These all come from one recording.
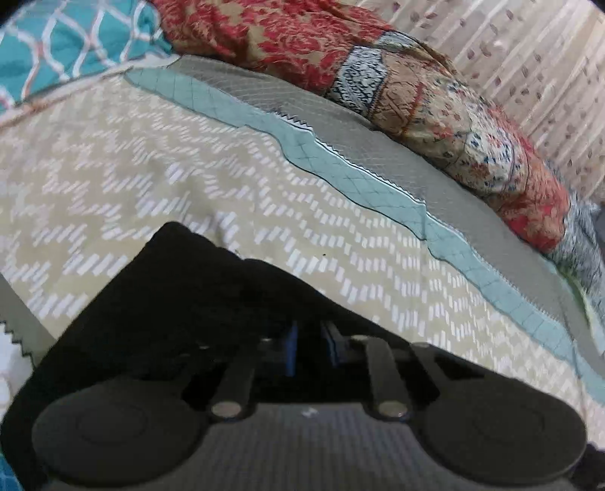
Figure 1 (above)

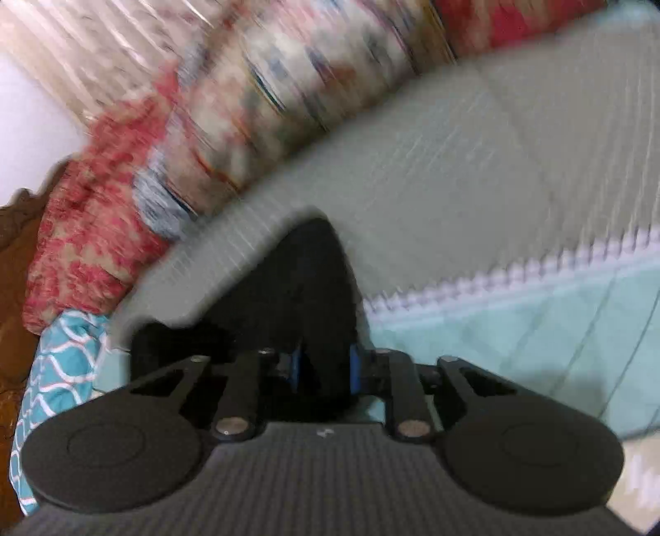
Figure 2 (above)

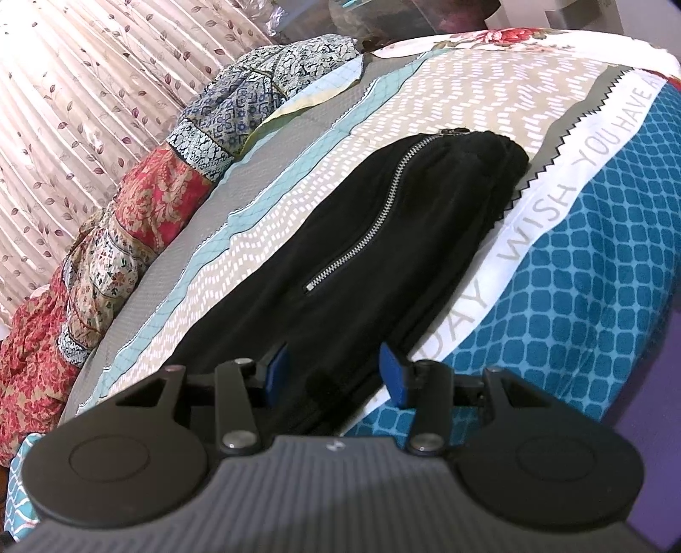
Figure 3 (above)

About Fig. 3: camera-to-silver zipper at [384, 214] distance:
0.221 m
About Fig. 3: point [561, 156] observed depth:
0.154 m
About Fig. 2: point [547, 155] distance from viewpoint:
0.129 m
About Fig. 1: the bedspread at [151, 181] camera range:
0.180 m
